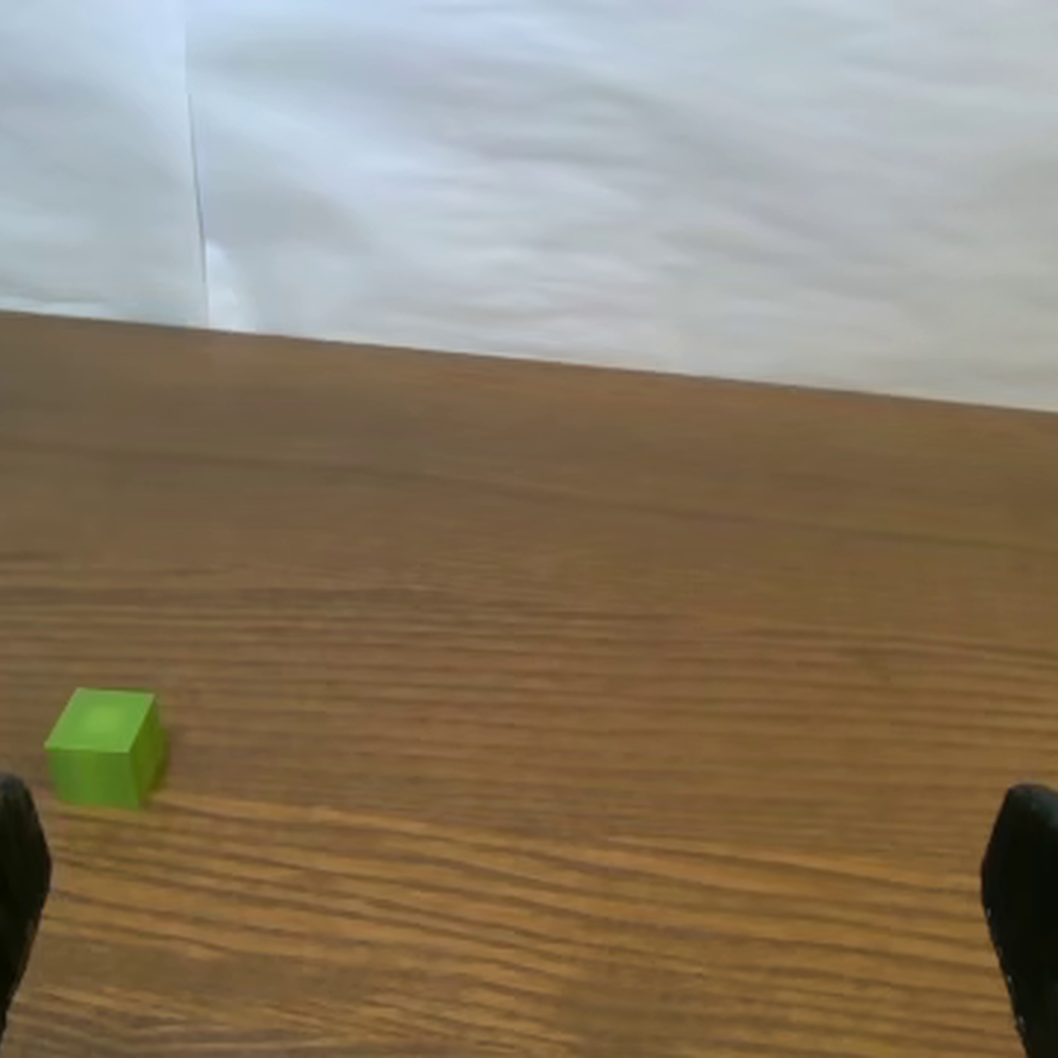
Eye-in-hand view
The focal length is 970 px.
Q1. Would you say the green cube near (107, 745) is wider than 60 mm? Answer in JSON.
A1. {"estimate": false}

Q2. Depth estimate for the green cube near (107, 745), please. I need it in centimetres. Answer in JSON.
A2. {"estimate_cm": 29.7}

